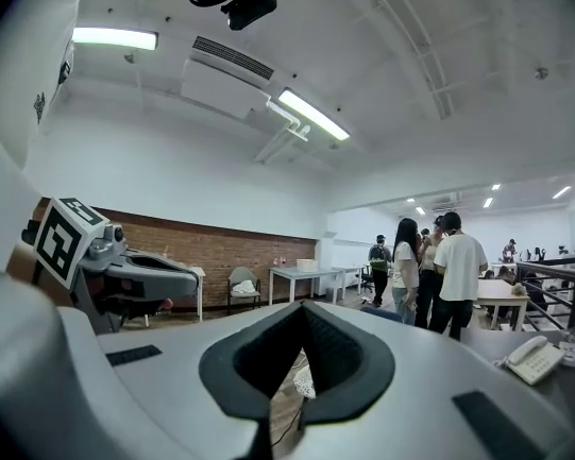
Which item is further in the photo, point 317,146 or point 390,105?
point 317,146

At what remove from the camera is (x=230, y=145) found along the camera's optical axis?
2723 millimetres

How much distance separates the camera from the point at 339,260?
441.2cm

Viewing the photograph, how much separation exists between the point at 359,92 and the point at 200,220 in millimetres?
3221

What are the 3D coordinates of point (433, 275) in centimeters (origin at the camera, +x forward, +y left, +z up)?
(142.8, -172.0, -57.4)

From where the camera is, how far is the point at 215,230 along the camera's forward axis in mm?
2694

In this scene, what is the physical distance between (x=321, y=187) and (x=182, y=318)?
3.987 metres

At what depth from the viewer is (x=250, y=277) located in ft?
9.040

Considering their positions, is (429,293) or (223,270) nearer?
(429,293)

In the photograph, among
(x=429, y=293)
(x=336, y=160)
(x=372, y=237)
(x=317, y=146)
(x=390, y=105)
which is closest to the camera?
(x=429, y=293)

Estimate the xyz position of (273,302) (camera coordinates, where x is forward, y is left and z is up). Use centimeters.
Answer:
(322.8, 30.6, -152.9)

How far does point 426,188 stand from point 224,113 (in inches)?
140.81

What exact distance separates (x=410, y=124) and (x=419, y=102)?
21.95 inches

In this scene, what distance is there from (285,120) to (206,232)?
216.8 cm

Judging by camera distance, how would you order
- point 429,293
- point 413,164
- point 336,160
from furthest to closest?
point 336,160, point 413,164, point 429,293

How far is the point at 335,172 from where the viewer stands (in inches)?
147.96

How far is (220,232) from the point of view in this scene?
274.1 cm

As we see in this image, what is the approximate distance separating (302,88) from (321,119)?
64.2 cm

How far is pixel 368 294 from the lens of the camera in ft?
13.078

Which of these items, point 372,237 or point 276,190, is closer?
point 276,190

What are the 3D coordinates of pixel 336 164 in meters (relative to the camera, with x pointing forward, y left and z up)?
(3.643, -1.202, 1.644)

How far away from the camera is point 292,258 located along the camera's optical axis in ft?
11.687

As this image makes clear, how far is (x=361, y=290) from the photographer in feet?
14.475
